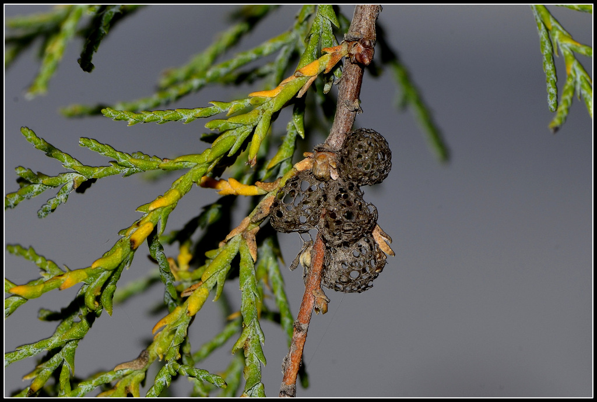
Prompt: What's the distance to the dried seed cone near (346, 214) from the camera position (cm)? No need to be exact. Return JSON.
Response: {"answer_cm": 6}

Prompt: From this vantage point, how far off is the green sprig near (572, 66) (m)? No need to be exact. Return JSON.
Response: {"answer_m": 0.07}

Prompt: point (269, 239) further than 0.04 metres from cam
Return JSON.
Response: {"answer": true}

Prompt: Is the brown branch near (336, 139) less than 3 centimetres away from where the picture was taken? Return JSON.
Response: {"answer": false}

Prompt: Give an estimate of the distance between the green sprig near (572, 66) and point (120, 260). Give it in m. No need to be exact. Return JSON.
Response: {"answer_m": 0.05}

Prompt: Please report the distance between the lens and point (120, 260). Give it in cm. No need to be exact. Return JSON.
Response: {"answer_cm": 6}

